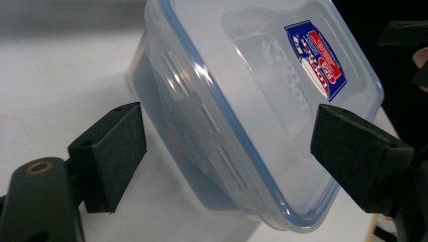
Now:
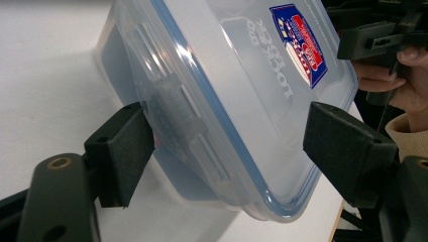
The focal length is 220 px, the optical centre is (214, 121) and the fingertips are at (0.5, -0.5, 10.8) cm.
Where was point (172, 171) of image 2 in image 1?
[195, 182]
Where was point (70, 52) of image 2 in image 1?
[106, 75]
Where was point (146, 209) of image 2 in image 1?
[170, 217]
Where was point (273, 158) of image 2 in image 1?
[290, 170]
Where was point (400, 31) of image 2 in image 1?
out of view
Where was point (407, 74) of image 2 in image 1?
out of view
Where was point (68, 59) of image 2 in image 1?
[104, 81]
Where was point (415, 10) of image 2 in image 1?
out of view
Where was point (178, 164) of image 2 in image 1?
[201, 176]
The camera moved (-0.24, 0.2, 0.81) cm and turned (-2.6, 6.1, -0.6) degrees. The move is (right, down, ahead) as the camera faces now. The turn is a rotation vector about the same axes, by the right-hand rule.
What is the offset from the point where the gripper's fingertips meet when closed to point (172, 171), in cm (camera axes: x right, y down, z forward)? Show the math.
Match in image 1: (195, 182)
Lens distortion: small
Corrected for the turn = (195, 182) rotated by (2.6, -6.1, 0.6) degrees = (171, 172)
Disparity in x = 171 - 172 = -1 px, too small to triangulate
Depth by eye: about 12.3 cm
Right of the camera = (x - centre x) * depth / focal length = (172 - 214) * 12.3 / 220 = -2.3 cm
Down from the camera = (y - centre y) * depth / focal length = (171 - 121) * 12.3 / 220 = 2.8 cm
From the fingertips = (right, down, depth) - fingertips = (-2.3, 2.8, 12.3) - (0.5, -0.5, 10.8) = (-2.8, 3.3, 1.5) cm
Would the fingertips close on that exact spot? no
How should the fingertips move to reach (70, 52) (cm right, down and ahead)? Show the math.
Match in image 1: (106, 75)
Lens distortion: small
Corrected for the turn = (106, 75) rotated by (2.6, -6.1, 0.6) degrees = (74, 60)
Disparity in y = 60 - 52 = 8 px, too small to triangulate
Depth by eye: about 11.5 cm
Right of the camera = (x - centre x) * depth / focal length = (70 - 214) * 11.5 / 220 = -7.5 cm
Down from the camera = (y - centre y) * depth / focal length = (52 - 121) * 11.5 / 220 = -3.6 cm
From the fingertips = (right, down, depth) - fingertips = (-7.5, -3.6, 11.5) - (0.5, -0.5, 10.8) = (-8.0, -3.1, 0.7) cm
Would the fingertips close on that exact spot? no
